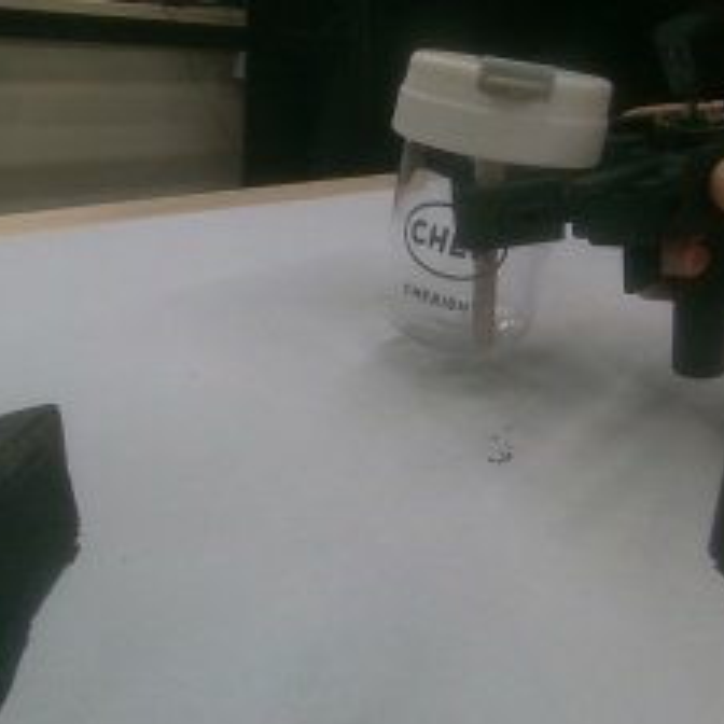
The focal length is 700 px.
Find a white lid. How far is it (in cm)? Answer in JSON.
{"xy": [492, 108], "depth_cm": 25.2}
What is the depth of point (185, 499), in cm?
22.8
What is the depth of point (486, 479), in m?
0.257
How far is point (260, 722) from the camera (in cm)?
16.2
